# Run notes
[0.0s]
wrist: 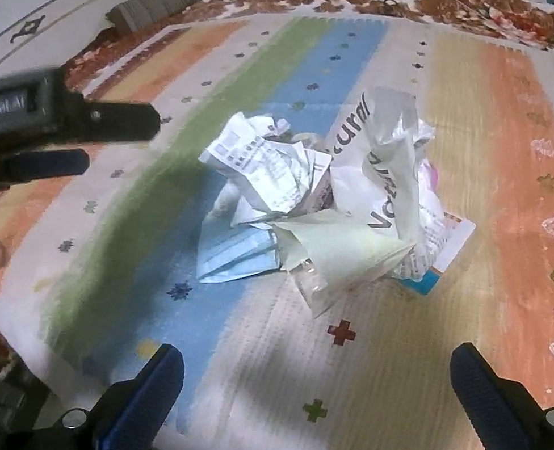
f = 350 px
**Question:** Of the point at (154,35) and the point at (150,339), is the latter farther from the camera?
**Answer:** No

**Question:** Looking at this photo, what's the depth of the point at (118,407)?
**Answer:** 7.8 cm

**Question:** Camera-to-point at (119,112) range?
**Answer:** 13.3 cm

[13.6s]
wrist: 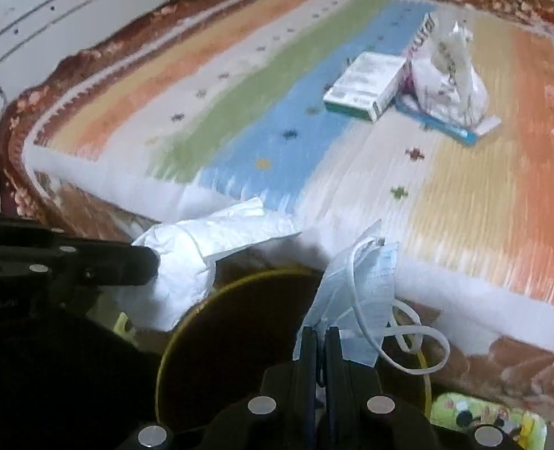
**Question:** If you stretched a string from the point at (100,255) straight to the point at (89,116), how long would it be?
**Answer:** 54.2 cm

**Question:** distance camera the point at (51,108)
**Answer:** 62.9 cm

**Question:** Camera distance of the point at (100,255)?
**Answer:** 13.3 cm

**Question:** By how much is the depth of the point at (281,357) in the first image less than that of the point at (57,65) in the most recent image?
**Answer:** 57.3 cm

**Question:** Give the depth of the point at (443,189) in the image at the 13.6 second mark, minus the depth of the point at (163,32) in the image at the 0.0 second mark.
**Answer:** -58.0 cm

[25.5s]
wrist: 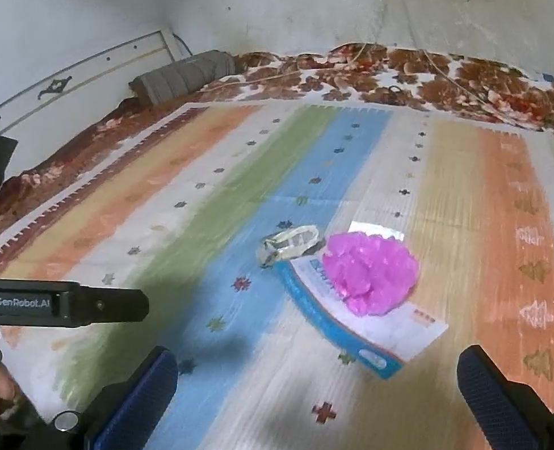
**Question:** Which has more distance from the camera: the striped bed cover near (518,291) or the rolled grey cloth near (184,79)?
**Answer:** The rolled grey cloth

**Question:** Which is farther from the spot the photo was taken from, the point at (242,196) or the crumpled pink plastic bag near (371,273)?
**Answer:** The point at (242,196)

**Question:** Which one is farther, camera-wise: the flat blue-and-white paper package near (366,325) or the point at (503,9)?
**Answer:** The point at (503,9)

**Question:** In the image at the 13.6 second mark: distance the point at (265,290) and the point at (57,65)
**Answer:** 96.4 cm

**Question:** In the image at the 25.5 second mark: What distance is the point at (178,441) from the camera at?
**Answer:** 25.2 cm

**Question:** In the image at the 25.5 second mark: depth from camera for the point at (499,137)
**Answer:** 62.8 cm

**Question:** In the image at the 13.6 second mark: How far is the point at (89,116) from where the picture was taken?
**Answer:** 55.2 cm

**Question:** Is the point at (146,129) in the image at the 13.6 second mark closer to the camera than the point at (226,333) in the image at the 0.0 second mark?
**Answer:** No

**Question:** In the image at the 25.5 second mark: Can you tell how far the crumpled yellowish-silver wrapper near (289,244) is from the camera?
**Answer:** 41.5 cm

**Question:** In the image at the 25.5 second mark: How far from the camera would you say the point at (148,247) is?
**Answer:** 48.5 cm

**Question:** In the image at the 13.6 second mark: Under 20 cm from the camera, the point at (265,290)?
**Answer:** No

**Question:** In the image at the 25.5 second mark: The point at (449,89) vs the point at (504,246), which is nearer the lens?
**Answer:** The point at (504,246)

